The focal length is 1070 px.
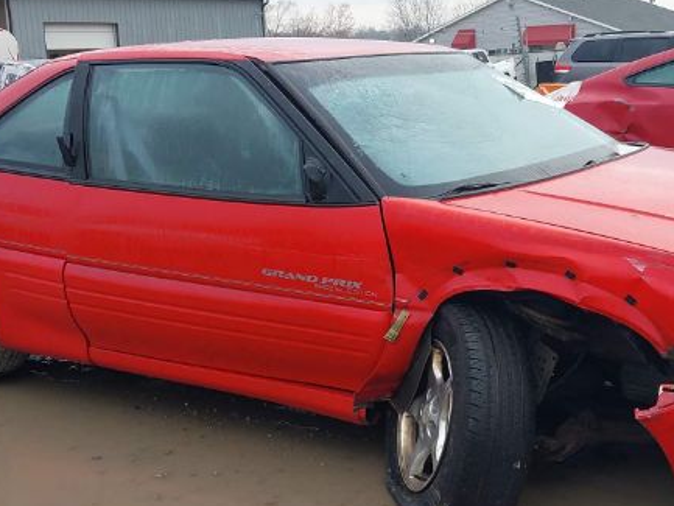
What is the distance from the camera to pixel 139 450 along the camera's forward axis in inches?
164

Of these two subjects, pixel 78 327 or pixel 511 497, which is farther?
pixel 78 327

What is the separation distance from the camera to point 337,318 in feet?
11.5

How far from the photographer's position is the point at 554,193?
11.4ft

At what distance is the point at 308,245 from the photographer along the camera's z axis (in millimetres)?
3556

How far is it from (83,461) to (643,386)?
6.93 feet

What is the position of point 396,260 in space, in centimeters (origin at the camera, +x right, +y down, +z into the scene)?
(19, 2, 336)

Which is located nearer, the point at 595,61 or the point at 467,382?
the point at 467,382

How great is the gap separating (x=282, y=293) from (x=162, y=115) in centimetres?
95

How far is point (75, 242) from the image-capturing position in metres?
4.27

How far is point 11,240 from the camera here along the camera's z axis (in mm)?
4528

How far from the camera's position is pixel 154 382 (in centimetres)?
496

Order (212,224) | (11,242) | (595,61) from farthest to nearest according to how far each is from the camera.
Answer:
(595,61), (11,242), (212,224)

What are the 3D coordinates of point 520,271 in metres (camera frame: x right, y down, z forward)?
(0.54, 0.05, 3.11)

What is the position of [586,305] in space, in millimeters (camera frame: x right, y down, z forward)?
(703, 150, 2965)

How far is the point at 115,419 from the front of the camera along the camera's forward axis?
4524 millimetres

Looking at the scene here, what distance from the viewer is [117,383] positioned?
16.3ft

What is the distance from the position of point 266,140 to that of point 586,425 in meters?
1.48

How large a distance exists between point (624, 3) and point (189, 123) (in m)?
53.9

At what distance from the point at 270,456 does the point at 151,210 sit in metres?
1.01

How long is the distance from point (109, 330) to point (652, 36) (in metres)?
14.4

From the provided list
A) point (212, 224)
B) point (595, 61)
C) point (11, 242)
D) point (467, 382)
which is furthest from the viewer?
point (595, 61)
